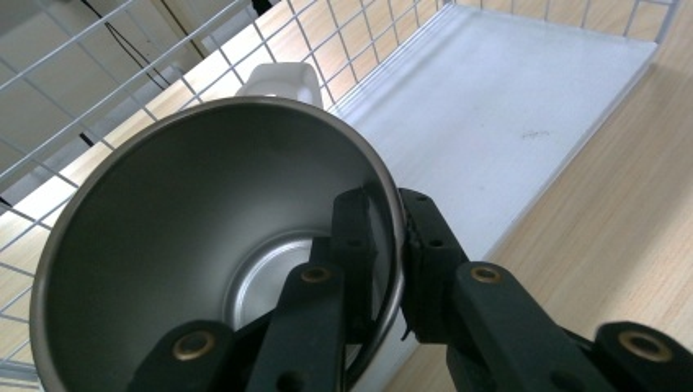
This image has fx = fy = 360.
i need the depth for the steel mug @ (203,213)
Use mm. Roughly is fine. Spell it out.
One hundred sixty-two millimetres.
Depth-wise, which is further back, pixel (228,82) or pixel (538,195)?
Pixel (228,82).
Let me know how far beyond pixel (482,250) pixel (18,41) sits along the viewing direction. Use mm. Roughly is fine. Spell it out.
One thousand forty-eight millimetres.
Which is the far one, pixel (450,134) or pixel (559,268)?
Pixel (450,134).
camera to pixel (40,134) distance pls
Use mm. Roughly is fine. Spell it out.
One thousand four hundred thirty-five millimetres.
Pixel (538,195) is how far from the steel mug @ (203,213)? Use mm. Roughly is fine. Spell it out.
One hundred sixty-nine millimetres.
